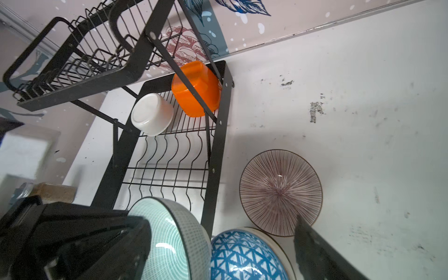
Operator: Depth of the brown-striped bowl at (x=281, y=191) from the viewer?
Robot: From the viewpoint of this photo, the brown-striped bowl at (x=281, y=191) is 26.7cm away.
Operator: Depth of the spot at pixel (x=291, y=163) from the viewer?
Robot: From the viewpoint of this photo, the spot at pixel (x=291, y=163) is 25.4cm away.
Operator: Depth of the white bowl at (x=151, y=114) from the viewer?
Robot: From the viewpoint of this photo, the white bowl at (x=151, y=114) is 39.5cm away.
